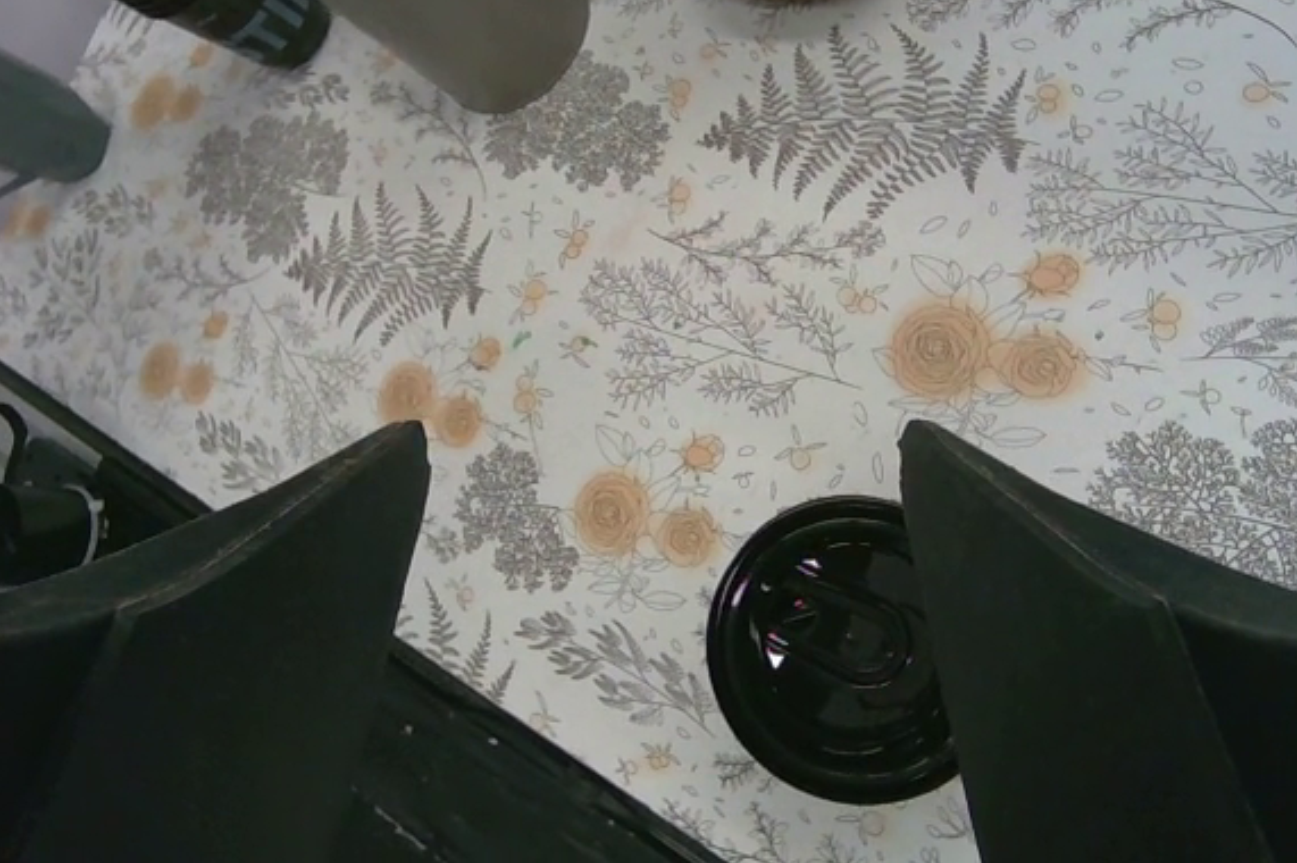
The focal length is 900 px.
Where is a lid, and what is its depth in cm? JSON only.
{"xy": [821, 671], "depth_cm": 27.9}
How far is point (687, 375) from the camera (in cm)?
43.3
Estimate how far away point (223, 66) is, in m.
0.645
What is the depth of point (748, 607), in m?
0.279
